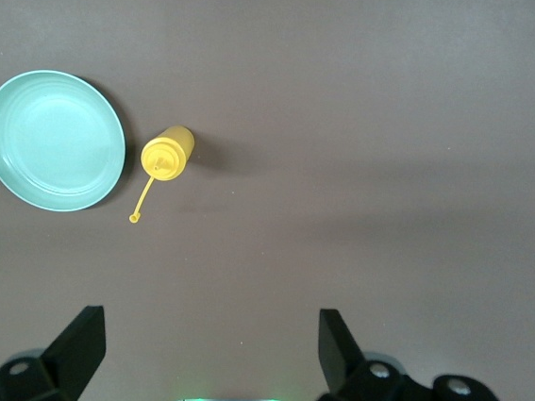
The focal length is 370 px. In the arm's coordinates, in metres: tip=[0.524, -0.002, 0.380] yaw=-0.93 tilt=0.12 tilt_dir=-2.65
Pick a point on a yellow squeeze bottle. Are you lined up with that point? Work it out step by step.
Yellow squeeze bottle: pixel (164, 158)
Where the gripper would land: (233, 162)
Error right in the picture ≈ -0.068 m
Error up in the picture ≈ 0.034 m
Picture right, in the arm's axes = (cos(yaw), sin(yaw)) = (cos(-0.93), sin(-0.93)) = (0.598, -0.802)
Picture up, in the arm's axes = (-sin(yaw), cos(yaw)) = (0.802, 0.598)
Move = error right · picture right + error up · picture up = -0.068 · (0.598, -0.802) + 0.034 · (0.802, 0.598) = (-0.013, 0.075) m
Target = tip + move = (0.524, -0.002) + (-0.013, 0.075) = (0.511, 0.073) m
Distance to move = √((-0.013)² + 0.075²) = 0.076 m
Lined up (within 0.02 m)? 0.076 ≥ 0.02, so no
